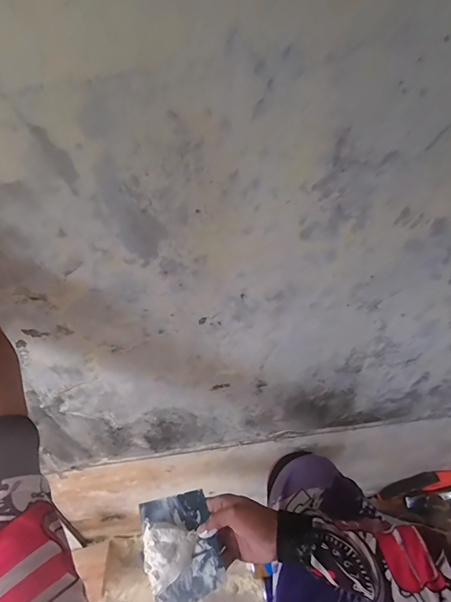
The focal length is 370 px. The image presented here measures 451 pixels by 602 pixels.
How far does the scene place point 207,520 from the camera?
1.641 ft

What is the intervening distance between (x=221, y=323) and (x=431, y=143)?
25.7 centimetres

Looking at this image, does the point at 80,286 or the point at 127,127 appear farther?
the point at 80,286

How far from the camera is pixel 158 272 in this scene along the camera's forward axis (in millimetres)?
367

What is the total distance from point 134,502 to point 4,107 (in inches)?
25.91

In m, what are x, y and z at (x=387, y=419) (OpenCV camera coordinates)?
(0.283, 0.208, 0.641)

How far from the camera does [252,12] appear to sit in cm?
25.0

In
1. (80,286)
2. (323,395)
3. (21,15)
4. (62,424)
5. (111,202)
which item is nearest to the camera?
(21,15)

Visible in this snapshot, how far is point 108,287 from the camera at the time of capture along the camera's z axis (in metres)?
0.366

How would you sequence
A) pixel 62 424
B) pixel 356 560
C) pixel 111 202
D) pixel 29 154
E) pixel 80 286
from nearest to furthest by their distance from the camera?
pixel 29 154
pixel 111 202
pixel 80 286
pixel 356 560
pixel 62 424

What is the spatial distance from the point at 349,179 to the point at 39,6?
0.832 feet

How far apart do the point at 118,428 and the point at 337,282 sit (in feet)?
1.186

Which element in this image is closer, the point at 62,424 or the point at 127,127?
the point at 127,127

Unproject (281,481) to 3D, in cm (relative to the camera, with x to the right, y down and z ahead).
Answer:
(9.3, 30.0, 59.4)

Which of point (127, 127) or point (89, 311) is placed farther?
point (89, 311)

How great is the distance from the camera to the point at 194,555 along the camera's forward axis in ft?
1.566

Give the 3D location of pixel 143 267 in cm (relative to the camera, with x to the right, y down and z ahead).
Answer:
(-7.9, -3.2, 36.0)

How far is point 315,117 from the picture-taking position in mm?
299

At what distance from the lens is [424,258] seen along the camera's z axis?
1.378 ft

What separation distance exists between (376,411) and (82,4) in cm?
63.3

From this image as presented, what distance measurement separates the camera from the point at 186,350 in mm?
446

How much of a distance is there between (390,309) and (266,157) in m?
0.258

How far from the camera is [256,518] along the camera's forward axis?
48.0cm
